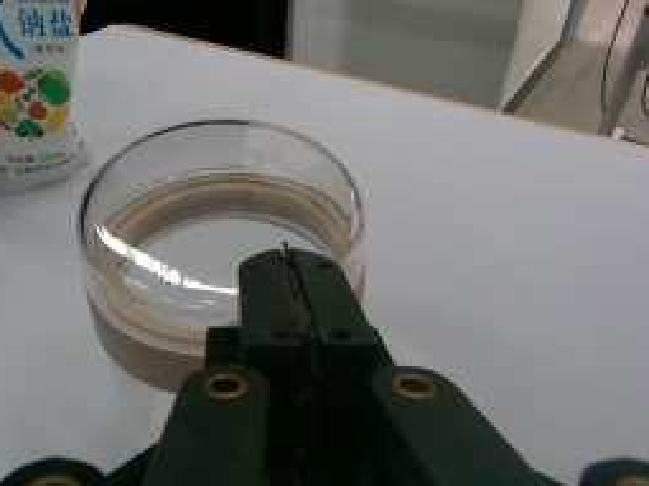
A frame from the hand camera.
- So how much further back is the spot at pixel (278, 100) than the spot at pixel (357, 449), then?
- about 14.8 inches
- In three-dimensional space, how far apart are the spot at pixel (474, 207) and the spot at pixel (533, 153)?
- about 3.2 inches
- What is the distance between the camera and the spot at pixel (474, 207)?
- about 13.6 inches
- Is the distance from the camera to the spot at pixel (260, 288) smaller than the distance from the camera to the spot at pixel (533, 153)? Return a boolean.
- true
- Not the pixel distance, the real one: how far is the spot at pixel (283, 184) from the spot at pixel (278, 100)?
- about 11.8 inches
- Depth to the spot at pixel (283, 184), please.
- about 6.8 inches
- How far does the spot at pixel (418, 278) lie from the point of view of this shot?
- about 11.5 inches
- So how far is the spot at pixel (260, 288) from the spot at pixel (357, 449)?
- about 1.2 inches
